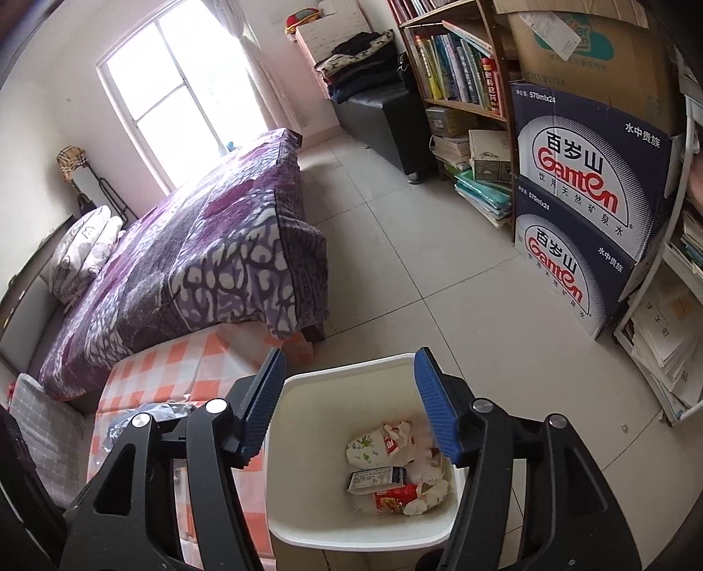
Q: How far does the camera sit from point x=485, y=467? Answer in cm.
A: Depth: 4.6 cm.
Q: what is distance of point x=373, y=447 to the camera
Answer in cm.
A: Its depth is about 44.3 cm.
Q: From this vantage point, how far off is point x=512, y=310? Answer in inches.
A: 22.5 in or so.
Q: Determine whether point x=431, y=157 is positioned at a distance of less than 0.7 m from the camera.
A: no
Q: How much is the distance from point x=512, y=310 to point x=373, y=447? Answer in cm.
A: 44.5 cm
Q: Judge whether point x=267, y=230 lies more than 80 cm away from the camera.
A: no
